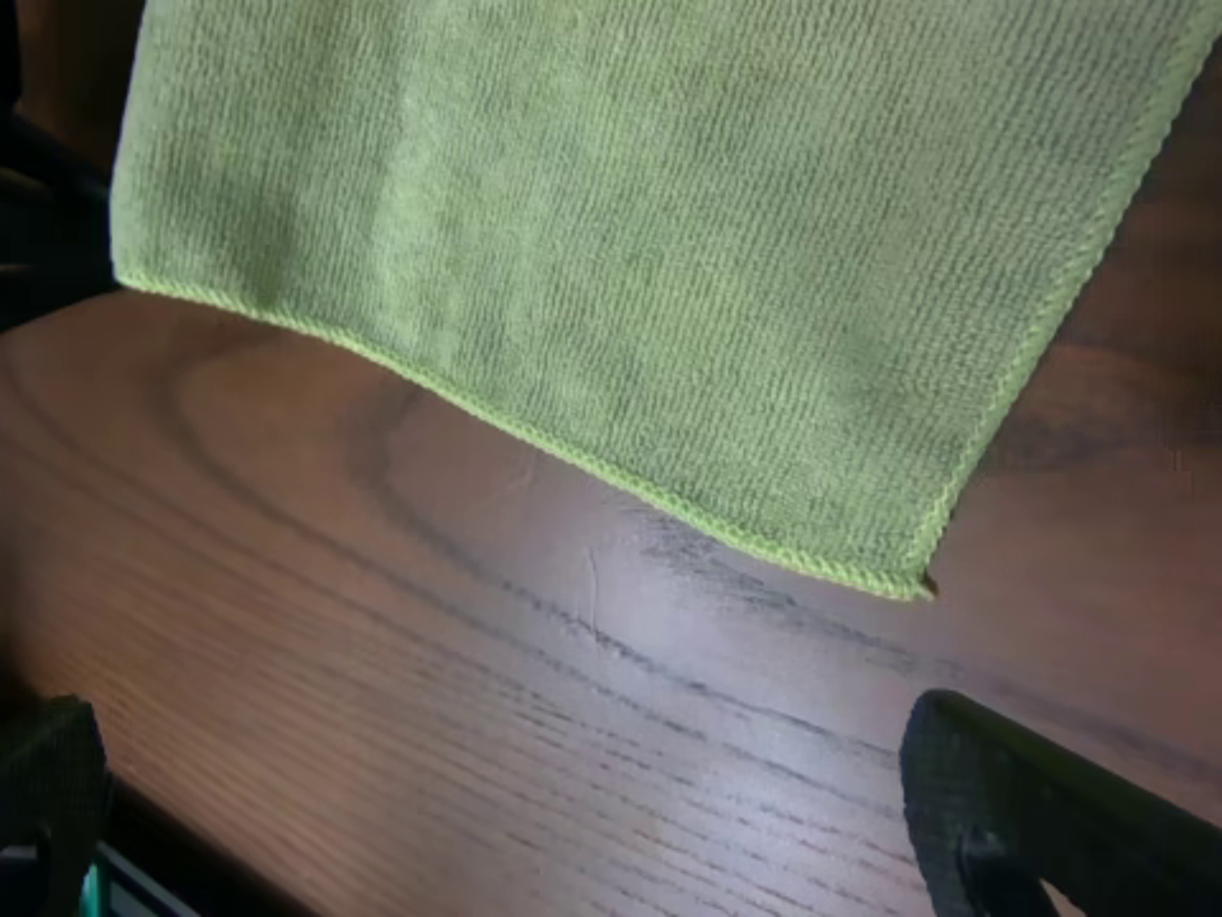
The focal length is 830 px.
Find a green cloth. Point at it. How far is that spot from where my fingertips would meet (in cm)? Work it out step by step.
Where the fingertips would meet: at (489, 758), depth ≈ 9.5 cm
Green cloth: at (711, 227), depth ≈ 16.6 cm
Forward = object depth - fingertip depth = 16.6 - 9.5 = 7.1 cm
Right of the fingertips ≈ 4.5 cm
Down from the fingertips ≈ -8.1 cm
Distance = √(forward² + right² + down²) = √(7.1² + 4.5² + (-8.1)²) = 11.7 cm
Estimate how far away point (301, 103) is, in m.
0.20
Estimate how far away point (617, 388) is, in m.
0.18
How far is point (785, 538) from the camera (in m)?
0.17
